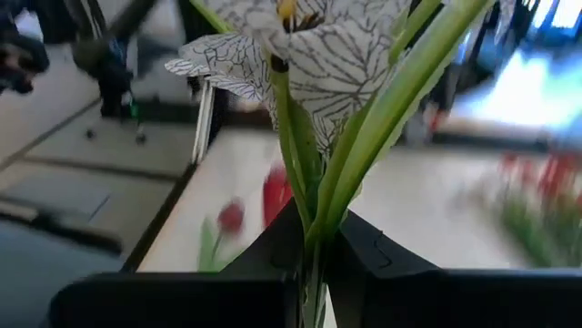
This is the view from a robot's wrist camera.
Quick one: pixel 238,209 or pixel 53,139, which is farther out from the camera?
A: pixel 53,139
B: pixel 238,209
A: pixel 53,139

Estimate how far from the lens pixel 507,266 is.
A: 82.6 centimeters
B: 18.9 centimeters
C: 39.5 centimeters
C: 39.5 centimeters

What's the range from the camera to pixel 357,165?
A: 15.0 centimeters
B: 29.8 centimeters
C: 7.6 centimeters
C: 7.6 centimeters

